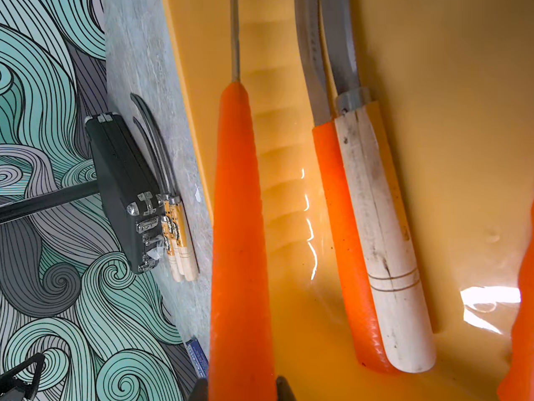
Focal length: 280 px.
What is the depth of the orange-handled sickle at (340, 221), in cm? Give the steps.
Physical size ≈ 13.8 cm
Opposite edges: (316, 126), (379, 371)
Apparent size = √((379 − 316)² + (371 − 126)²) = 253 px
Depth = focal length × physical size ÷ apparent size = 280 × 13.8 ÷ 253 = 15.3 cm
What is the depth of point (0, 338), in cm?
70.6
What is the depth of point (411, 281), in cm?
13.4
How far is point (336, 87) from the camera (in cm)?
14.3
